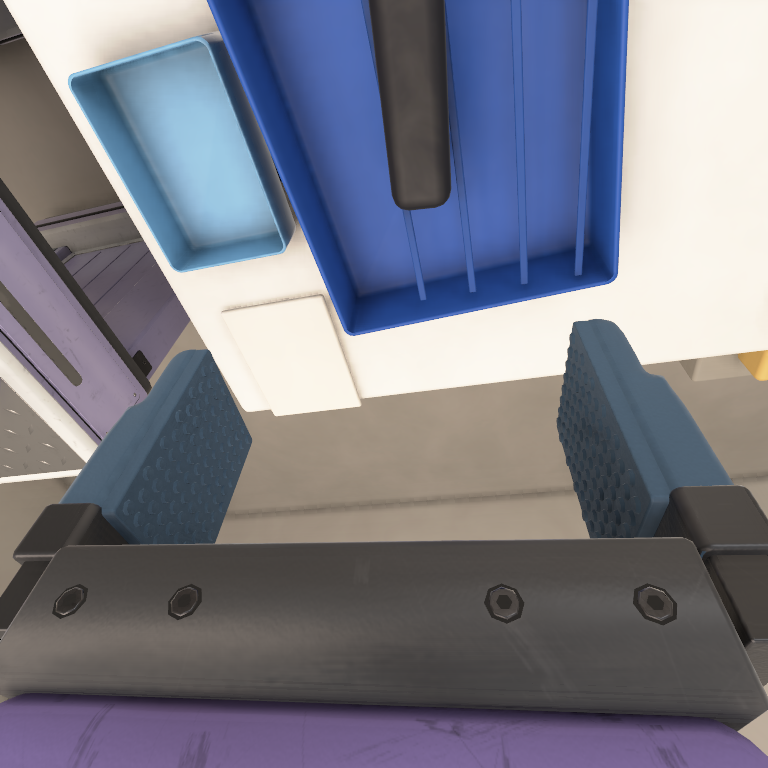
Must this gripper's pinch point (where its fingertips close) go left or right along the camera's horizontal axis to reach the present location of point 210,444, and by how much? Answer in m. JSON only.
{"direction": "left", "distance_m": 0.048}

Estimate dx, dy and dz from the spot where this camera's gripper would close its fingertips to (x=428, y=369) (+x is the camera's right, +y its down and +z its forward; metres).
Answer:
(0.058, -0.021, 0.485)

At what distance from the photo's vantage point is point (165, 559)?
0.227 feet

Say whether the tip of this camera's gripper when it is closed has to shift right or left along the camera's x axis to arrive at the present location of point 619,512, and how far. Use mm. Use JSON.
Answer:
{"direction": "right", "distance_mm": 44}

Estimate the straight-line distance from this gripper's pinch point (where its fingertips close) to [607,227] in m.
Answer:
0.375

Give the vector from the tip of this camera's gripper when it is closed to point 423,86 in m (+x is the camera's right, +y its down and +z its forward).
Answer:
(0.026, -0.211, 0.193)

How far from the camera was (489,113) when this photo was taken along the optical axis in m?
0.410

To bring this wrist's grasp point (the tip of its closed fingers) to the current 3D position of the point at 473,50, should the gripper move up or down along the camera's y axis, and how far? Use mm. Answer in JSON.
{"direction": "up", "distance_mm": 278}

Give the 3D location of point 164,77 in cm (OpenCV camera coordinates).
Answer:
(-19.6, -27.4, 41.1)

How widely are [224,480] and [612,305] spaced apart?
524 mm

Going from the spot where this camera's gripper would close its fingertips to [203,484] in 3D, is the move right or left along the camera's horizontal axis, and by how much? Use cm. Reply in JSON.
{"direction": "left", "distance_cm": 4.8}

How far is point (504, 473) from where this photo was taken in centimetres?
200.5

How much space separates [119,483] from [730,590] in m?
0.104

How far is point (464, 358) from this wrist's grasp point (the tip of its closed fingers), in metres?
0.481

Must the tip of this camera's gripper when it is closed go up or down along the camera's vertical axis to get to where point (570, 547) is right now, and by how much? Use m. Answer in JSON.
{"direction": "down", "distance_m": 0.021}

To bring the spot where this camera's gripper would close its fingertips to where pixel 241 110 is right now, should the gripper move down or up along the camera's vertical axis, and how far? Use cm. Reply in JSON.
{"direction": "up", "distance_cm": 23.5}

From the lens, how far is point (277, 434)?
193.7 centimetres

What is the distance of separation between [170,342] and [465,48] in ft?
2.015

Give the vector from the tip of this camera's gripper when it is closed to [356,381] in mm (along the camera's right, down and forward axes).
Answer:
(-40, -5, 508)

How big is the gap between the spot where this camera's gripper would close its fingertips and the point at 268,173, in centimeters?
38.0
